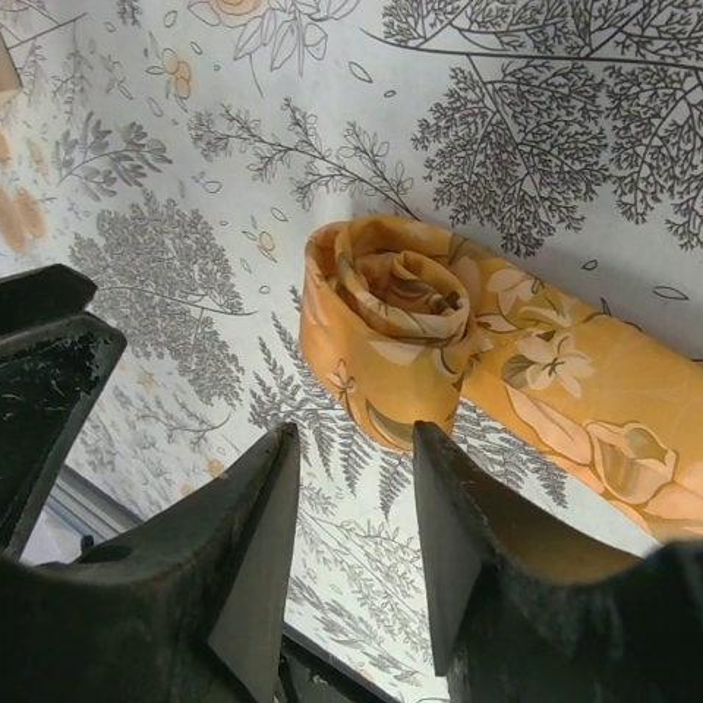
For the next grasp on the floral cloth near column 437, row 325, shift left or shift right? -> right
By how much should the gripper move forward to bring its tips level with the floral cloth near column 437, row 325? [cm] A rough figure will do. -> 2 centimeters
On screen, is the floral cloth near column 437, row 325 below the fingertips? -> no
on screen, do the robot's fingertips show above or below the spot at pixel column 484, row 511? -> above
